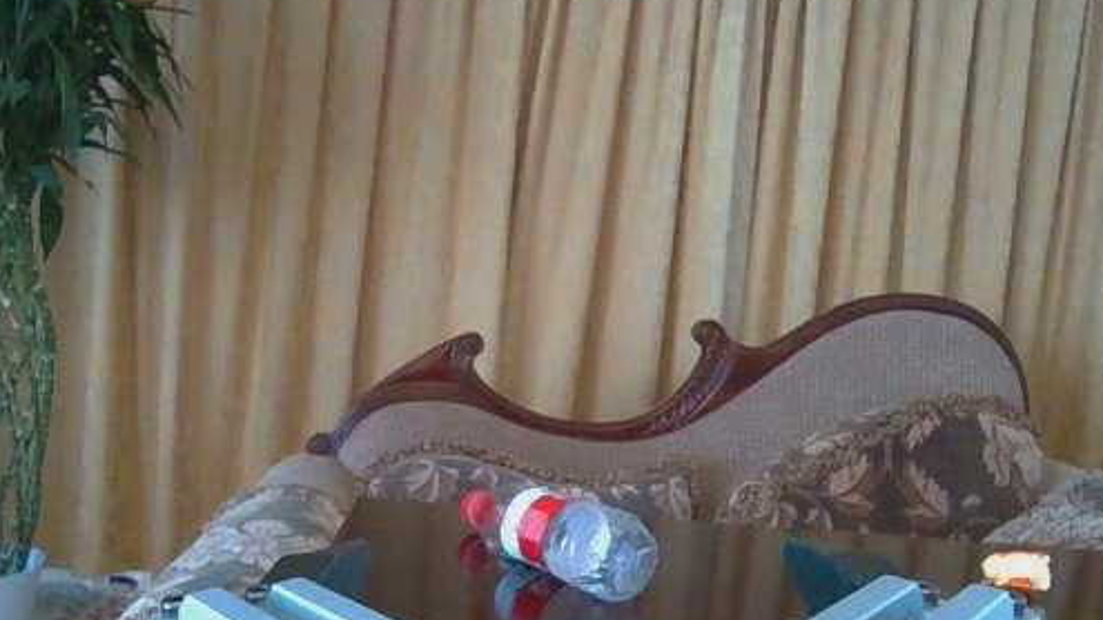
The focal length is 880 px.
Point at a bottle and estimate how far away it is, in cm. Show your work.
Location: (598, 547)
Endpoints: (542, 570), (574, 498)
Size in the image = sqrt((574 - 542)**2 + (570 - 498)**2) = 79 px
Physical size ~ 6.1 cm
Distance = focal length * physical size / size in the image = 880 * 6.1 / 79 = 67.9 cm
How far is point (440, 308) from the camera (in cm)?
254.2
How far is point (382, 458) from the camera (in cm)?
179.1
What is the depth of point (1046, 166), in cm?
264.5
